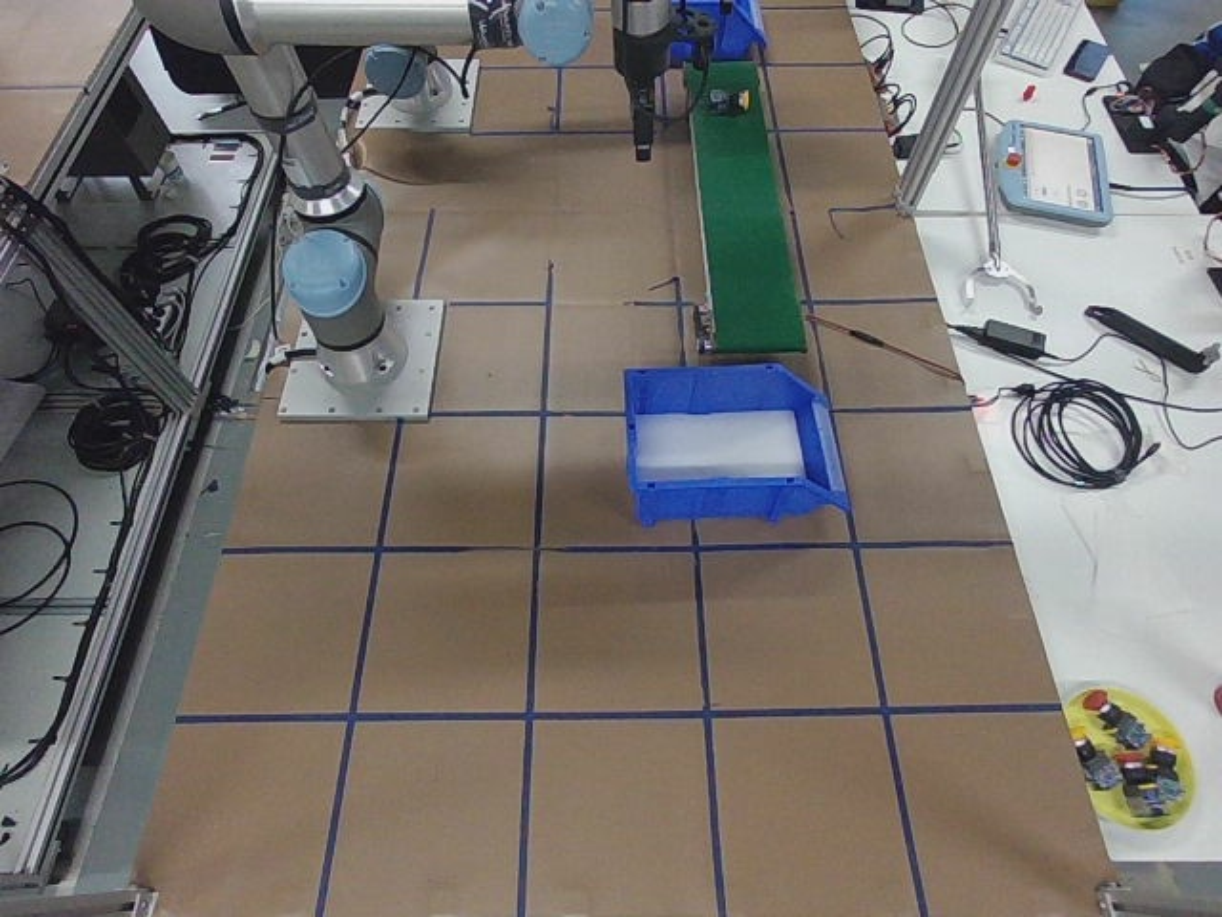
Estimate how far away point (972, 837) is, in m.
0.87
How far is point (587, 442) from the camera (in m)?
1.15
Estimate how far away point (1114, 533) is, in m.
1.14
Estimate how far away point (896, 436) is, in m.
1.15
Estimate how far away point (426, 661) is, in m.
0.98
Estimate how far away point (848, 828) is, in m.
0.88
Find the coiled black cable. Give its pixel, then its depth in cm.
(1083, 434), 123.8 cm
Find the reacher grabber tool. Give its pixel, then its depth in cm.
(993, 266), 142.4 cm
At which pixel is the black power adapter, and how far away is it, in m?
(1026, 341), 1.315 m
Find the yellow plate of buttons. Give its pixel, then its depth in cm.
(1138, 767), 95.1 cm
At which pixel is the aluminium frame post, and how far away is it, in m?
(974, 44), 1.108 m
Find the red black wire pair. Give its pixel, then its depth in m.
(862, 337), 1.256 m
